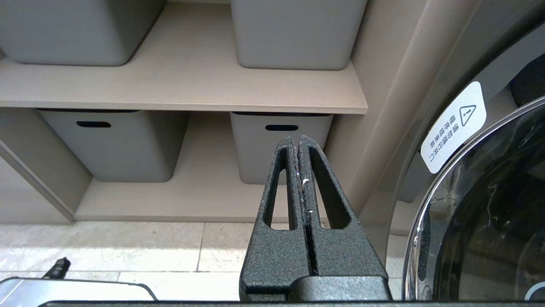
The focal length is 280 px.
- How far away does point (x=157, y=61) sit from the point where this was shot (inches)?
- 22.3 inches
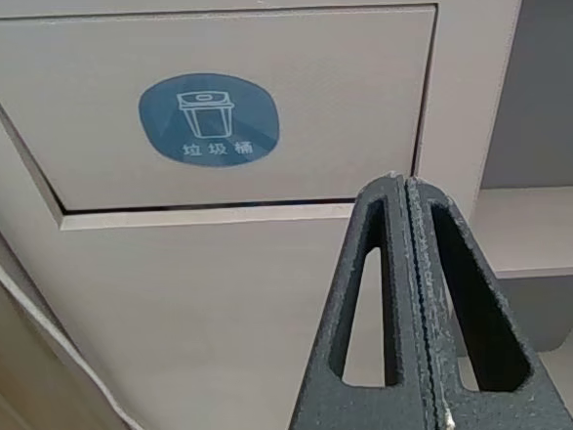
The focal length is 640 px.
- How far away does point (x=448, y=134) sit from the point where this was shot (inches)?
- 19.0 inches
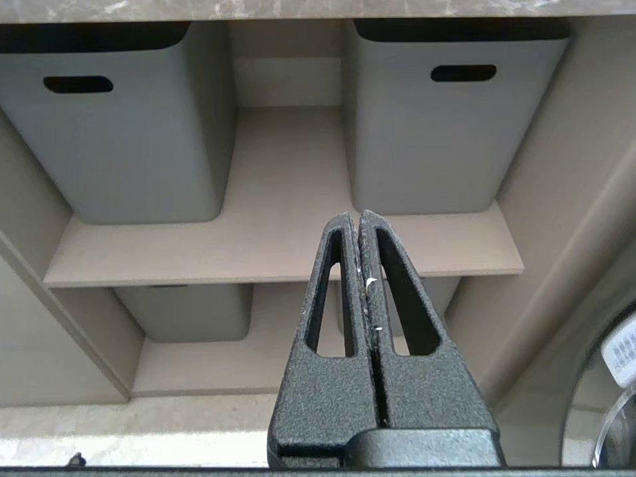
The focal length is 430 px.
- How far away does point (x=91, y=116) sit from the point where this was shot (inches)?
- 20.5 inches
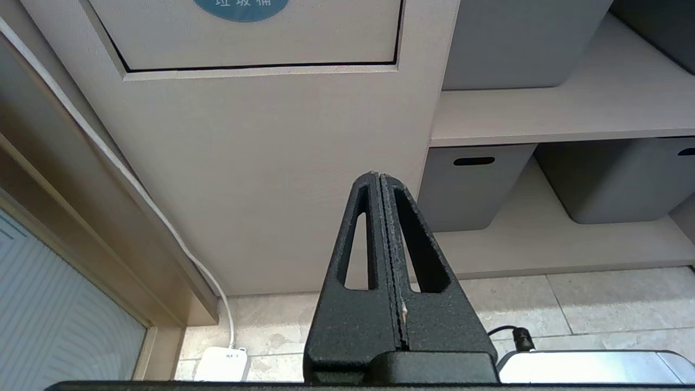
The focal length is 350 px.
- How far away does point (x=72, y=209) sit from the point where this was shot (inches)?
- 18.2 inches
